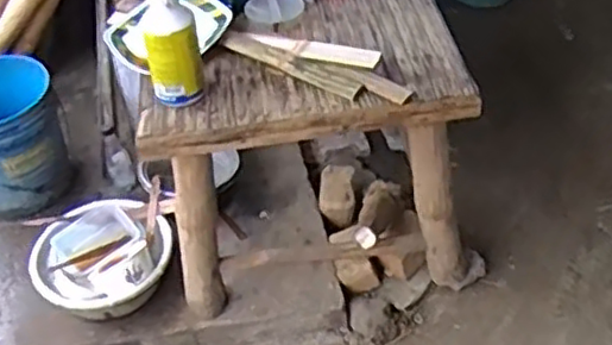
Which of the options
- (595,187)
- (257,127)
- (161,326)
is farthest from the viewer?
(595,187)

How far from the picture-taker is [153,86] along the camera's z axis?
1443 mm

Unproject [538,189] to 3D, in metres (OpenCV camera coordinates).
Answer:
(0.630, 0.046, 2.103)

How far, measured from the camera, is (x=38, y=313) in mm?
1817

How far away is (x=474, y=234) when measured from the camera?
1970 millimetres

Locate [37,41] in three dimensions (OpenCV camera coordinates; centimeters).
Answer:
(-82.2, -40.3, 237.7)

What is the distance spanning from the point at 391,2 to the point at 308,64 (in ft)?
1.014

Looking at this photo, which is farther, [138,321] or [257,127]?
[138,321]

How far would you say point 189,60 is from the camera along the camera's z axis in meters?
1.391

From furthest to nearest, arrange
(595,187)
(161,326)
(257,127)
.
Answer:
(595,187)
(161,326)
(257,127)

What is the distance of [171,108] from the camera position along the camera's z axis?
1.438 m

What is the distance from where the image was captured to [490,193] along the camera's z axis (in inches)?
81.45

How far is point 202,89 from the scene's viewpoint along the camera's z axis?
4.749 feet

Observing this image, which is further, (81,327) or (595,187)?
(595,187)

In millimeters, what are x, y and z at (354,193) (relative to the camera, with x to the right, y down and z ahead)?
(127, 54, 2031)

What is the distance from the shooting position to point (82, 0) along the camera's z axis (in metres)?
2.221

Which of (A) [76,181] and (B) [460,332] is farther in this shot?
(A) [76,181]

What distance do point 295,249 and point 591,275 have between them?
710mm

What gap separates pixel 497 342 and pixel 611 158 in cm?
72.8

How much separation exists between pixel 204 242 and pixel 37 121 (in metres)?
0.603

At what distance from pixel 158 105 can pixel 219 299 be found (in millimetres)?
522

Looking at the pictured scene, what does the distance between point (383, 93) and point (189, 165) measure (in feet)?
1.296

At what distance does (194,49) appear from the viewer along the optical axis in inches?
54.92
